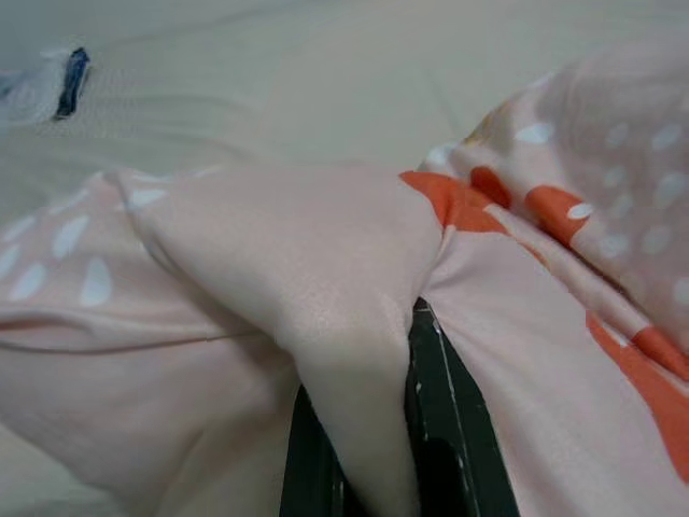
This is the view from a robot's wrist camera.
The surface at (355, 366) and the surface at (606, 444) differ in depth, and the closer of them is the surface at (355, 366).
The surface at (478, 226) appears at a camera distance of 14.5 centimeters.
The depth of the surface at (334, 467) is 6.4 centimeters.
